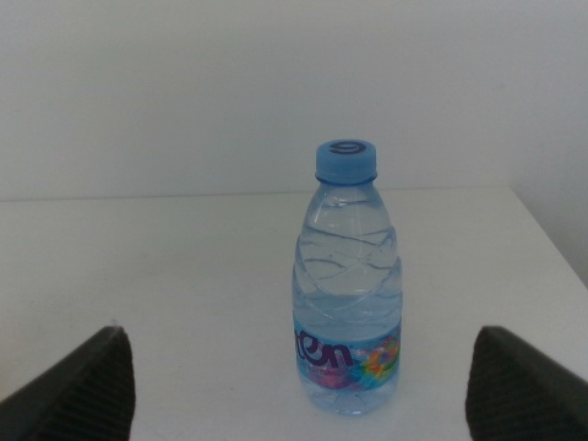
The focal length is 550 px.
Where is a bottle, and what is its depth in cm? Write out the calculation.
Location: (347, 283)
Opposite edges: (347, 140), (347, 413)
Span in pixels = 413 - 140 = 273 px
Real span ≈ 16.2 cm
Depth = focal length * real span / span in pixels = 550 * 16.2 / 273 = 32.6 cm
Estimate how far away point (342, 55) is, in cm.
56.5
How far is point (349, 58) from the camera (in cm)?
56.6
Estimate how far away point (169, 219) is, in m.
0.597
